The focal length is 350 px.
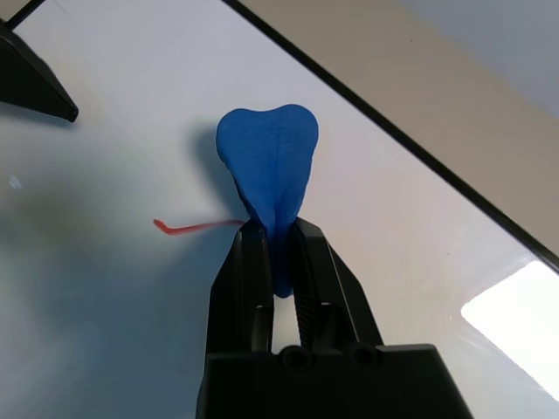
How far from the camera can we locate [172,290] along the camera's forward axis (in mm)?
159

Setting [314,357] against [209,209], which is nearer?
[314,357]

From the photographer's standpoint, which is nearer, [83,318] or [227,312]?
[227,312]

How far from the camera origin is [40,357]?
5.94 inches

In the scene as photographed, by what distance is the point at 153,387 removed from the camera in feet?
0.488

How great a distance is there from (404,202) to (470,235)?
0.117ft

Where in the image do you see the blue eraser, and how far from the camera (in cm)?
(266, 161), 13.5 cm

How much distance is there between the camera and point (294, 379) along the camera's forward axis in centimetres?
6.3

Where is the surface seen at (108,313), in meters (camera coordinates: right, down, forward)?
(-0.076, 0.048, 0.156)

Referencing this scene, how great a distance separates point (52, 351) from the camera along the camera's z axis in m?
0.151

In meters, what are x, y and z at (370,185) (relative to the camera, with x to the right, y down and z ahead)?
(0.049, -0.012, 0.174)

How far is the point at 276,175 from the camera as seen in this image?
0.133 m

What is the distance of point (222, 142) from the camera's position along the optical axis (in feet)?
0.446

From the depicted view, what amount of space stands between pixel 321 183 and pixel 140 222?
0.091m

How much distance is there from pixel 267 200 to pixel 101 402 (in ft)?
0.375

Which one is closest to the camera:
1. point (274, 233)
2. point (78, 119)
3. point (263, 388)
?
point (263, 388)

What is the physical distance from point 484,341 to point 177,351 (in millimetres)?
138

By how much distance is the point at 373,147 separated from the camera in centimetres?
18.2
